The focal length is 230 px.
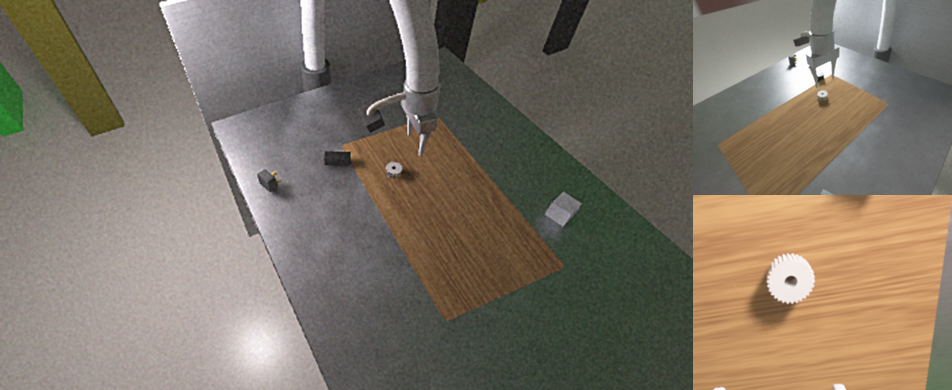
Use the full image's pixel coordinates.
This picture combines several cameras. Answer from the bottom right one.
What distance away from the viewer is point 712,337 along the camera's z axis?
21.2 cm

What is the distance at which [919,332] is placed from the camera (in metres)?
0.262

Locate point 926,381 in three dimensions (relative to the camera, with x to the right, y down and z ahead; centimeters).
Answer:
(11.4, 10.2, 29.1)

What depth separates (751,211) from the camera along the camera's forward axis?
0.179m

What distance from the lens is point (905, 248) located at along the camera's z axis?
0.222 metres

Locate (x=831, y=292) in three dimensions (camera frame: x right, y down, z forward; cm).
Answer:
(0.7, 0.0, 22.2)

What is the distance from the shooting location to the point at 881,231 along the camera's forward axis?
21.1cm

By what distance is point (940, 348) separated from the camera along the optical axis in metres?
0.277

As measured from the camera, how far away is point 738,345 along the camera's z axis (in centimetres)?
22.2

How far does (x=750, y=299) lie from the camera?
0.206 meters

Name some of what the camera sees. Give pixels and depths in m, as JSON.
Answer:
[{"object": "gear", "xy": [792, 286], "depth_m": 0.195}]
